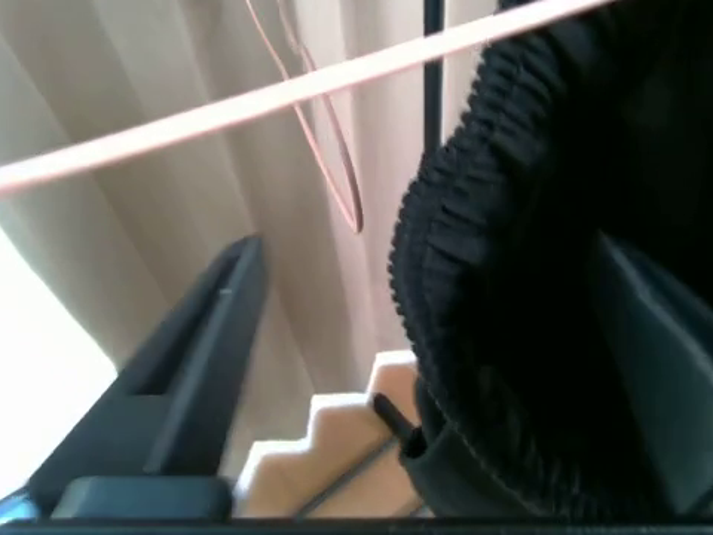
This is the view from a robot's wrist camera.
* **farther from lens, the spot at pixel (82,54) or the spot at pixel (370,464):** The spot at pixel (370,464).
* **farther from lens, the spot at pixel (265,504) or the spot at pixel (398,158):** The spot at pixel (265,504).
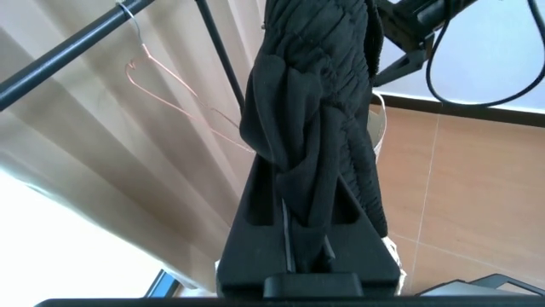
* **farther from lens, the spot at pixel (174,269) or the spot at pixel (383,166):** The spot at pixel (383,166).
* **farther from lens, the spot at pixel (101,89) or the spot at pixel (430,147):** The spot at pixel (430,147).
